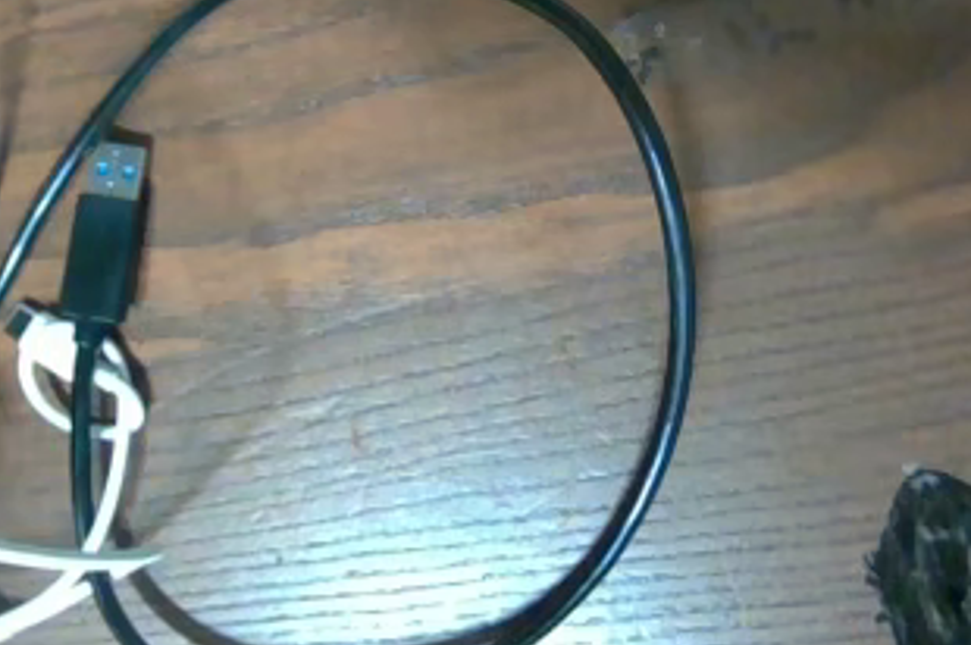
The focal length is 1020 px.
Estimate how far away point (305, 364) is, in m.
0.220
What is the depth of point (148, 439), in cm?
23.0
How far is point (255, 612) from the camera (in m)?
0.224
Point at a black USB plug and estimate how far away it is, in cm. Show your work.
Location: (104, 255)
Edge pixels: (91, 328), (123, 143)
Apparent size = √((123 − 91)² + (328 − 143)²) = 188 px
True size ≈ 4.2 cm
Depth = focal length × true size ÷ apparent size = 1020 × 4.2 ÷ 188 = 22.8 cm
